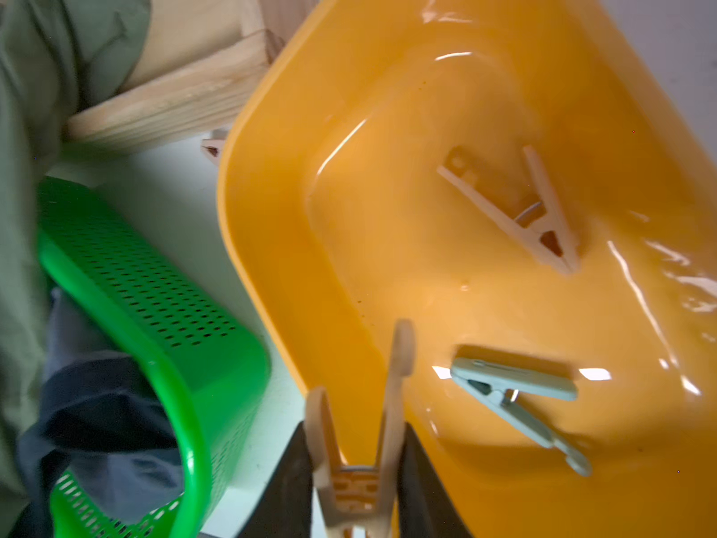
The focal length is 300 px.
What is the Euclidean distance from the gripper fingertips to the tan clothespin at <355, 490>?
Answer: 1.9 centimeters
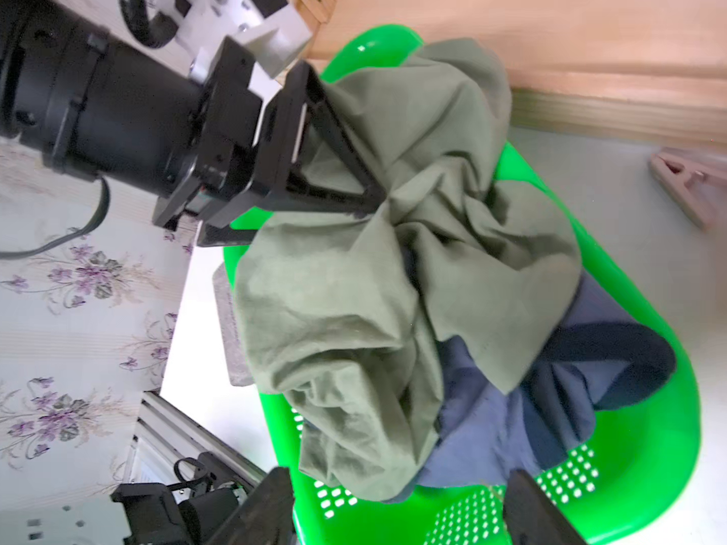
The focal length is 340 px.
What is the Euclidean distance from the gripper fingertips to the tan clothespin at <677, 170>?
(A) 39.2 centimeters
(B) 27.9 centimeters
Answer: B
